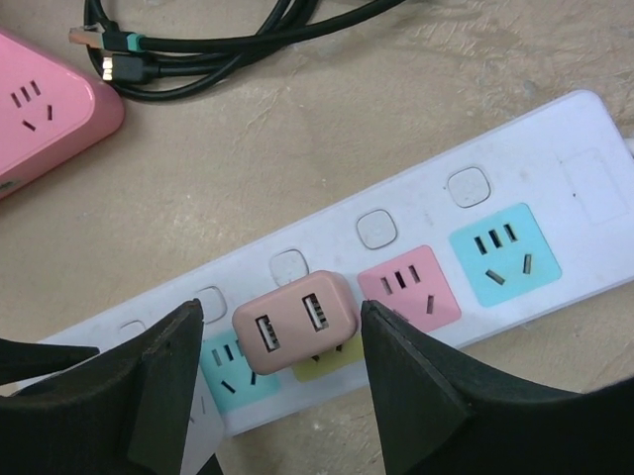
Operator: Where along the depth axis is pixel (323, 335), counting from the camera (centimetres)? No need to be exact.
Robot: 13 centimetres
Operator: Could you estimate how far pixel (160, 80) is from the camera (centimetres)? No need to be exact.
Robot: 23 centimetres
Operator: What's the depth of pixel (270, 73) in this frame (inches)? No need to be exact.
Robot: 9 inches
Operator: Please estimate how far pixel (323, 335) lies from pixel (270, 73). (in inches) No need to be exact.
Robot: 6 inches
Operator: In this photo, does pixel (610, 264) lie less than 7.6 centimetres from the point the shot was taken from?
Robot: no
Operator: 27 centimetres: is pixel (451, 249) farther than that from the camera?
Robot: no
